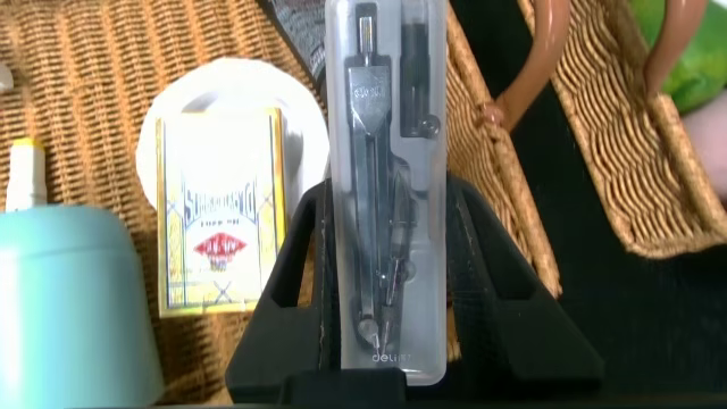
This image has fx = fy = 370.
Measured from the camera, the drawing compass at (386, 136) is 105 mm away.
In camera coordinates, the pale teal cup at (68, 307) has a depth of 154 mm.
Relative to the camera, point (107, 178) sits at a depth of 231 mm.
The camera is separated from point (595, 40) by 212 mm.
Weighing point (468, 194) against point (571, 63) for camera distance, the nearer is point (468, 194).
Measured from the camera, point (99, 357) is 153 mm away.
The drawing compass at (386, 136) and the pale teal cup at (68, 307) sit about 153 mm from each other.
